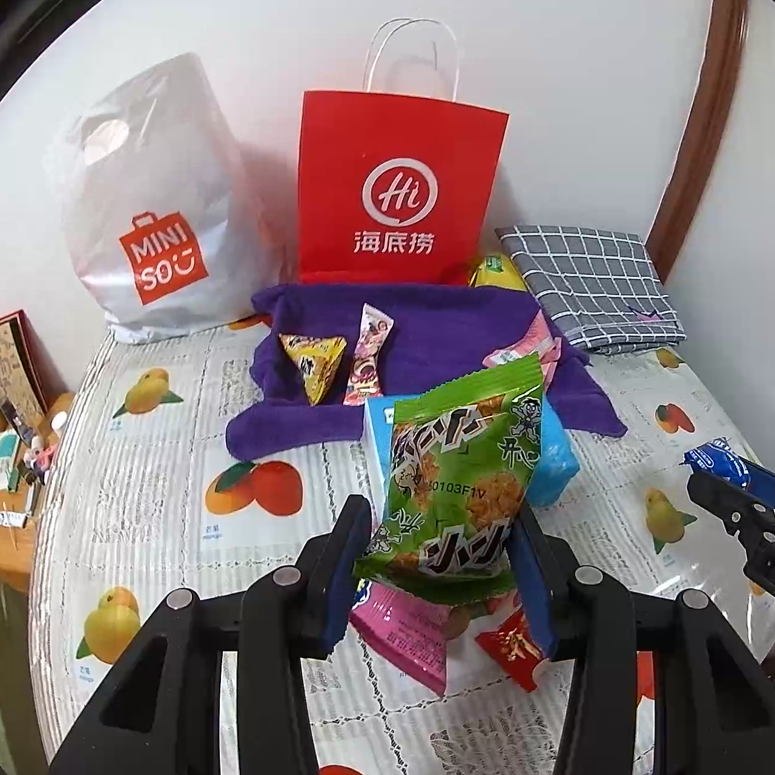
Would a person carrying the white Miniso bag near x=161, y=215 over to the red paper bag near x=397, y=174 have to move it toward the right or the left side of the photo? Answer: right
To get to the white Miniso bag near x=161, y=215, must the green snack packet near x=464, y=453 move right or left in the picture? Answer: left
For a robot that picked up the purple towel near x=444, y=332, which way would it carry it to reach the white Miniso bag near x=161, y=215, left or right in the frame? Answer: left
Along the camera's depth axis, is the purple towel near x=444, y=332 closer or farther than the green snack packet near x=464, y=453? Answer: farther
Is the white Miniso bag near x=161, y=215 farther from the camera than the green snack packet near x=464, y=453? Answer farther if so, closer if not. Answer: farther
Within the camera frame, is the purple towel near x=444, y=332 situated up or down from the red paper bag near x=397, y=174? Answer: down
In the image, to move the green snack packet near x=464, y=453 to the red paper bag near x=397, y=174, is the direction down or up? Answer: up
